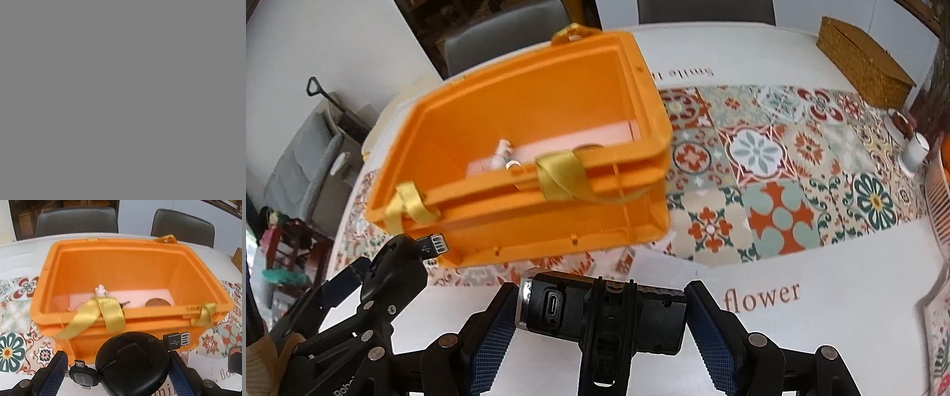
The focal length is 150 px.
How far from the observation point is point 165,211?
65.7 centimetres

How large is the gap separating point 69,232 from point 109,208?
0.213m

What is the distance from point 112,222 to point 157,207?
557 millimetres

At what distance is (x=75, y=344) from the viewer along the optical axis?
215mm

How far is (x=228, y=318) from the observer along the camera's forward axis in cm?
37.8

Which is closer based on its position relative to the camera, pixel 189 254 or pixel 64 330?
pixel 64 330

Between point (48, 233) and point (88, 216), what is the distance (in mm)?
196

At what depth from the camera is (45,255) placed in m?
0.491

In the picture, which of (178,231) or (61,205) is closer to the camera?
(178,231)

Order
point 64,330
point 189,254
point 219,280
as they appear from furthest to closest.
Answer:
point 219,280, point 189,254, point 64,330

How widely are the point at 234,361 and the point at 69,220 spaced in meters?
0.727

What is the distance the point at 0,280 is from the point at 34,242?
0.263 meters

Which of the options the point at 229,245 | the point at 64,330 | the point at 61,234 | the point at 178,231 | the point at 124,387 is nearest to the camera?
the point at 124,387

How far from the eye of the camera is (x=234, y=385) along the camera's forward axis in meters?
0.239

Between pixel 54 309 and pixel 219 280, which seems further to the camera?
pixel 219 280

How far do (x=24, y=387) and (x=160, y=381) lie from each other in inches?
3.32

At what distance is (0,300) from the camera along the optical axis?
0.336 metres

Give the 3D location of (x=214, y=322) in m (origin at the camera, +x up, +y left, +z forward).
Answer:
(-0.035, -0.148, 0.211)

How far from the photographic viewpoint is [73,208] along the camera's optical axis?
60.0cm

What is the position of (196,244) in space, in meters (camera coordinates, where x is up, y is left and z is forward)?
(0.299, -0.408, 0.732)

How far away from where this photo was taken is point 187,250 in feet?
1.021

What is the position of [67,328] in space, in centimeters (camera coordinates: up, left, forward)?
(-3.1, 5.5, 15.2)

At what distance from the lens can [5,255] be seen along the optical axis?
49.2 centimetres
